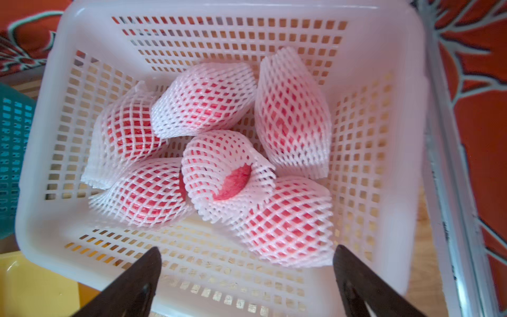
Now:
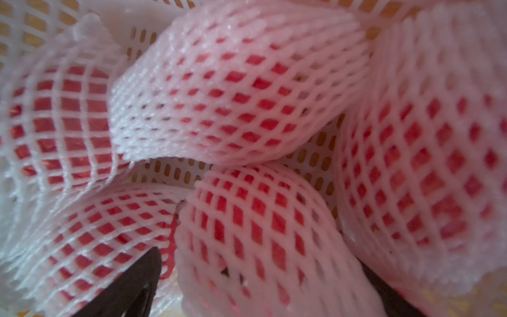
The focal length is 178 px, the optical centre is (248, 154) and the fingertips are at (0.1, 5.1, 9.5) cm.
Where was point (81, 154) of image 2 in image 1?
[139, 136]
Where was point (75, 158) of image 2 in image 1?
[137, 137]
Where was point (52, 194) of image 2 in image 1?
[127, 154]
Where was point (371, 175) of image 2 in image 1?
[269, 127]
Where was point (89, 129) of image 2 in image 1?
[143, 125]
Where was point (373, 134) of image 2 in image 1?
[265, 110]
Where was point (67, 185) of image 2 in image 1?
[133, 151]
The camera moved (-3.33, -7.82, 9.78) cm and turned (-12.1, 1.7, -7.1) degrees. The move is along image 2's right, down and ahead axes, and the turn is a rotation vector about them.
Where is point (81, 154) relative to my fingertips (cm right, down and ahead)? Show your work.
Match in image 1: (139, 136)
Lens distortion: small
Without the rotation = (139, 136) rotated by (12.1, -1.7, 7.1) degrees = (131, 81)
Parallax in y = 81 - 154 = -73 px
Pixels from centre = 81 - 154 = -73 px
Depth = (focal length × move down - pixels from centre × move ahead) / parallax = (178 × (-7.82) - (-73) × 9.78) / (-73) = (-1391.96 - (-713.94)) / (-73) = -678.02 / (-73) = 9.3 cm
Right of the camera = (x - centre x) × depth / focal length = (81 - 248) × 9.3 / 178 = -8.7 cm
Down from the camera = (y - centre y) × depth / focal length = (154 - 154) × 9.3 / 178 = 0.0 cm
Offset = (right, down, depth) - fingertips = (-8.7, 0.0, 9.3) - (0.1, 5.1, 9.5) = (-8.8, -5.1, -0.2) cm
Between the fingers? no
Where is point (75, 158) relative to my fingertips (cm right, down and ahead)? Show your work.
Match in image 1: (137, 137)
Lens distortion: small
Without the rotation = (137, 137) rotated by (12.1, -1.7, 7.1) degrees = (129, 82)
Parallax in y = 82 - 158 = -76 px
Pixels from centre = 82 - 154 = -72 px
Depth = (focal length × move down - pixels from centre × move ahead) / parallax = (178 × (-7.82) - (-72) × 9.78) / (-76) = (-1391.96 - (-704.16)) / (-76) = -687.8 / (-76) = 9.0 cm
Right of the camera = (x - centre x) × depth / focal length = (75 - 248) × 9.0 / 178 = -8.7 cm
Down from the camera = (y - centre y) × depth / focal length = (158 - 154) × 9.0 / 178 = 0.2 cm
Offset = (right, down, depth) - fingertips = (-8.7, 0.2, 9.0) - (0.1, 5.1, 9.5) = (-8.8, -4.9, -0.5) cm
Between the fingers? no
